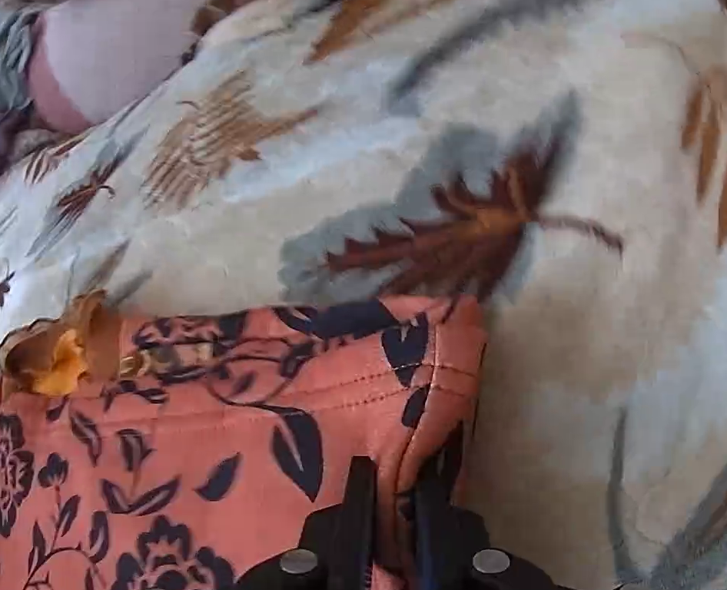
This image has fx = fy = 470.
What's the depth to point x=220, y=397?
17.1 centimeters
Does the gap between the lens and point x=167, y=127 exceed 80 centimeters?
no
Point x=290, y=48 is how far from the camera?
38.8 centimeters
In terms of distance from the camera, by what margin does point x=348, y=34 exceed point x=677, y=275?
21.4 centimeters
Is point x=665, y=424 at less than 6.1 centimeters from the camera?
no
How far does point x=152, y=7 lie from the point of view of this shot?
45.2 centimeters
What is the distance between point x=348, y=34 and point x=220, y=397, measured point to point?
32.7 centimeters
